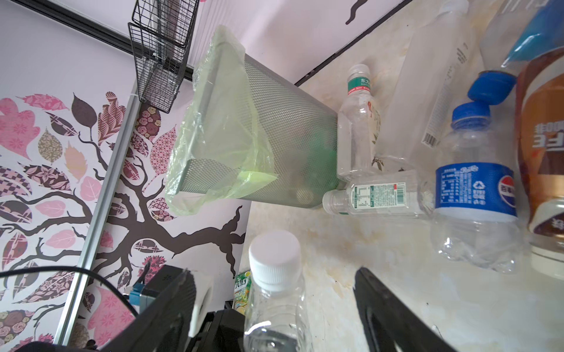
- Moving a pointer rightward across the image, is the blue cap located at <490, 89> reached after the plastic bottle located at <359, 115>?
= yes
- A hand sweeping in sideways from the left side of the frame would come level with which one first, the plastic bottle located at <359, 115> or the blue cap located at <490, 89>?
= the plastic bottle
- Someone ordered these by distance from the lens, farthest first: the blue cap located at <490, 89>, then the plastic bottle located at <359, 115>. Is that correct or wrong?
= wrong
